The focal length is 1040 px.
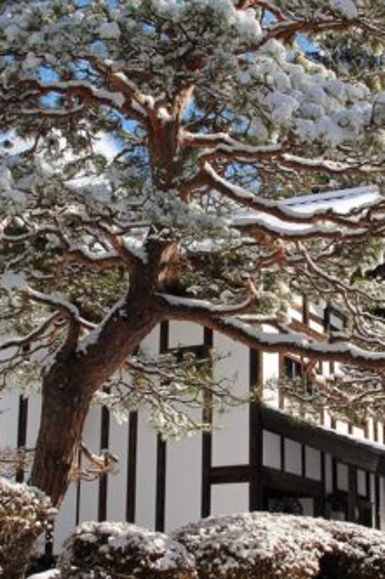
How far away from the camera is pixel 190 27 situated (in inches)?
335

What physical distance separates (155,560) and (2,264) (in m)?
3.05

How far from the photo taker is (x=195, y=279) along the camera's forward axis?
11.1 metres

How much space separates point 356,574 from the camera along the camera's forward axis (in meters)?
10.8

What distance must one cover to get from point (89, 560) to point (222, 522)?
7.89 ft

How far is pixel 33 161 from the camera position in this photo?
8887 millimetres

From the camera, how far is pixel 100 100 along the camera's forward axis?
9762mm

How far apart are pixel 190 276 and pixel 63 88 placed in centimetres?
259

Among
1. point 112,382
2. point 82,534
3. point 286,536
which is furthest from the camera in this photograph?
point 112,382

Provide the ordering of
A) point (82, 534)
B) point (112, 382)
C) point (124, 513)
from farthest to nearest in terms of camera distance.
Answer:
1. point (124, 513)
2. point (112, 382)
3. point (82, 534)

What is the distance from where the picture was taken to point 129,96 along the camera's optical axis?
975 centimetres

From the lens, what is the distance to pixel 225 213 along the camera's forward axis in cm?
997

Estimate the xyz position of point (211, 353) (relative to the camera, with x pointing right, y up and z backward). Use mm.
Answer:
(226, -753, -12276)

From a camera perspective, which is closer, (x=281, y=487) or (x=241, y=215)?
(x=241, y=215)

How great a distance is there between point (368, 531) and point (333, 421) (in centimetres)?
859

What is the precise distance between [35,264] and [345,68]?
3.88m

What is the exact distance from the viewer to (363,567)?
35.4 ft

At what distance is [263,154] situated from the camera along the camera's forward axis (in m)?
9.61

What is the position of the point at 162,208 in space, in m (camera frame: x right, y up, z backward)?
(-0.25, 0.67, -8.56)

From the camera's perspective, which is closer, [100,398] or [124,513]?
[100,398]

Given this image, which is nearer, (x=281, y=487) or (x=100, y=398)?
(x=100, y=398)

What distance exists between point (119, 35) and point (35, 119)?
6.08 feet

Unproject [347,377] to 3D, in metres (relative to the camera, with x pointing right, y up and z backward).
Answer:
(1.68, -0.95, -11.25)
